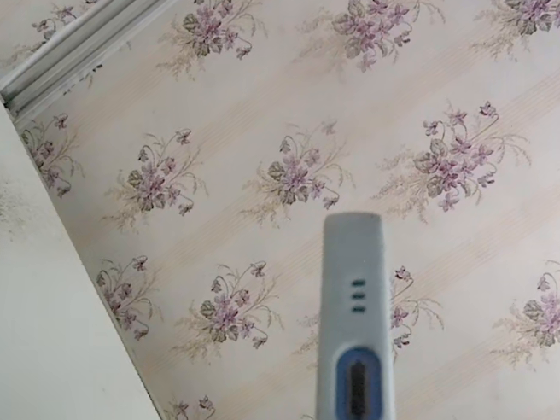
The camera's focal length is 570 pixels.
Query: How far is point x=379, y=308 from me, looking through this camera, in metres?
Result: 0.082
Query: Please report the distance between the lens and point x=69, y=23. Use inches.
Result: 34.5
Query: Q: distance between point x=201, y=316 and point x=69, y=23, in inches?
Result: 16.9
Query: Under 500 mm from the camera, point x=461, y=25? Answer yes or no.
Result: No.
